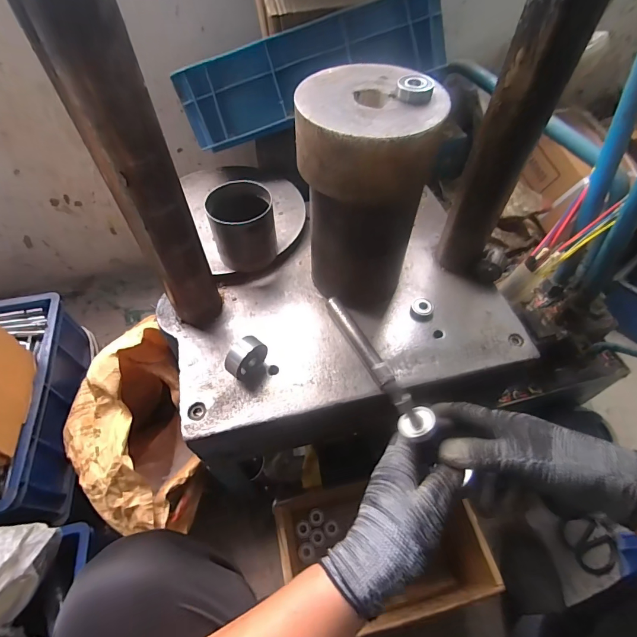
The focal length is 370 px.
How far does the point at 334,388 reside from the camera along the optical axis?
452mm

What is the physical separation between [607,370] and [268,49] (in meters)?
0.796

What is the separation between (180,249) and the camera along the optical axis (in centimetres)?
40.8

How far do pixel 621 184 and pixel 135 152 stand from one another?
634 mm

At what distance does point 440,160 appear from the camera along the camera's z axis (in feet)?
2.760

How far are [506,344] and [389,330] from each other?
0.512ft

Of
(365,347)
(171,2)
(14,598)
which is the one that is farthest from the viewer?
(171,2)

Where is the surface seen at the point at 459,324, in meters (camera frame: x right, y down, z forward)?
(0.197, 0.008, 0.510)

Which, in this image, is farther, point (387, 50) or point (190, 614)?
point (387, 50)

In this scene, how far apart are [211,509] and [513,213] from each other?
32.16 inches

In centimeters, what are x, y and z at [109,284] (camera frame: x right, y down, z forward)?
(-63.4, -10.2, 111.3)

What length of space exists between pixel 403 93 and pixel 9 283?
1187 mm

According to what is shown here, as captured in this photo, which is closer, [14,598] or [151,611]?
[151,611]

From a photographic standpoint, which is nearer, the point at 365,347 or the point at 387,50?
the point at 365,347

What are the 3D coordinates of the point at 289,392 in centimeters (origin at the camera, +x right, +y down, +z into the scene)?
(-3.6, 9.1, 45.0)

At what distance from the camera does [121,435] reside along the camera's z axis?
0.527 meters

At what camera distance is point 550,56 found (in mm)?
335

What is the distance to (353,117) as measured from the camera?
33.1 cm

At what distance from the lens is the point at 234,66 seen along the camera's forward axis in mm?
562

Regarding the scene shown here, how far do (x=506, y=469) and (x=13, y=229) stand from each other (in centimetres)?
120.5

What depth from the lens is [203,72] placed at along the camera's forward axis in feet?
1.823

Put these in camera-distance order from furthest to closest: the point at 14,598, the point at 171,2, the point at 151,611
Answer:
the point at 171,2 > the point at 14,598 > the point at 151,611

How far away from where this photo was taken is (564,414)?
0.718m
